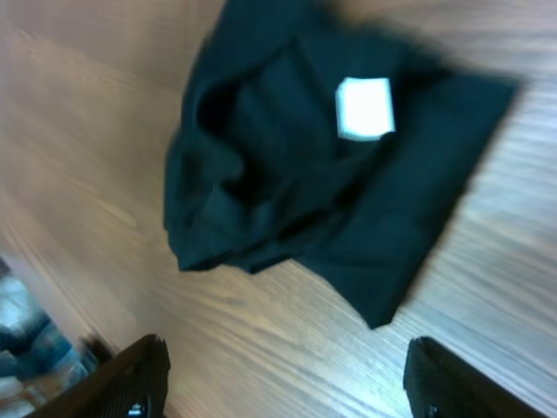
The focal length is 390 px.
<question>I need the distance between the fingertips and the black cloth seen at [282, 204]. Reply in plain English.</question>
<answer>Distance from the fingertips to the black cloth seen at [282, 204]: 4.9 inches.</answer>
